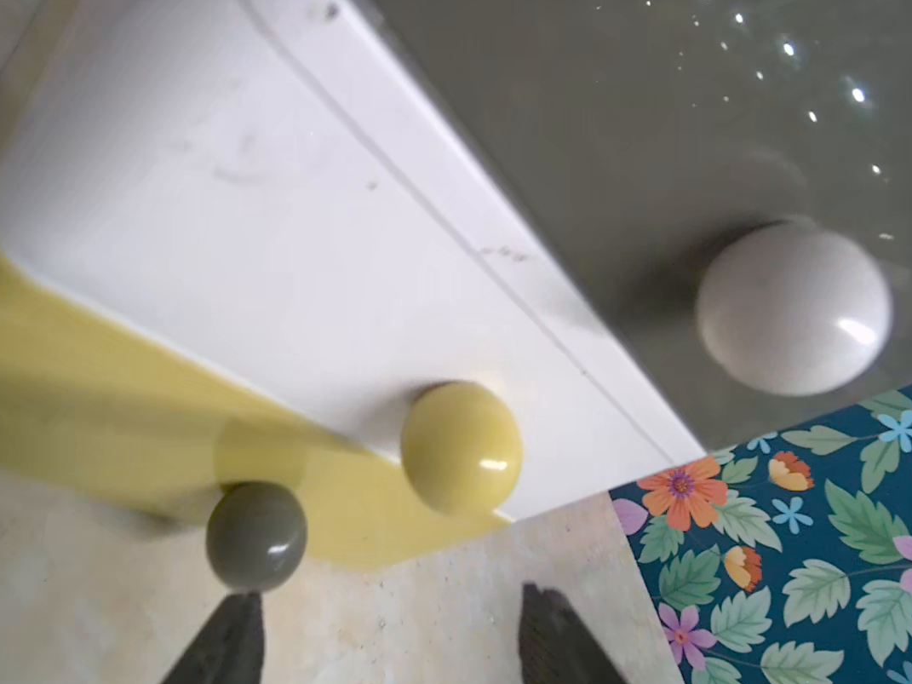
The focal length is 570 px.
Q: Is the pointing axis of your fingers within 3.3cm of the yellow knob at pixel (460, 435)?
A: Yes
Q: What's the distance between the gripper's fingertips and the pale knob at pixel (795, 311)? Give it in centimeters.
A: 8.1cm
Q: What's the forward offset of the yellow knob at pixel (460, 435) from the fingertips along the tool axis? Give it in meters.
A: 0.032m
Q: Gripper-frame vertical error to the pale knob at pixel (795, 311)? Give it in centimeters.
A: Up: 4.3cm
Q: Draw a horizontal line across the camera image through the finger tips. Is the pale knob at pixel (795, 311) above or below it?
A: Above
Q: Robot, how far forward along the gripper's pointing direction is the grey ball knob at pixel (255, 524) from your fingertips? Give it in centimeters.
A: 5.0cm
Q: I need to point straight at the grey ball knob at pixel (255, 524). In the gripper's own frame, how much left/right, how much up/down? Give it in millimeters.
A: Left: 40mm; down: 34mm
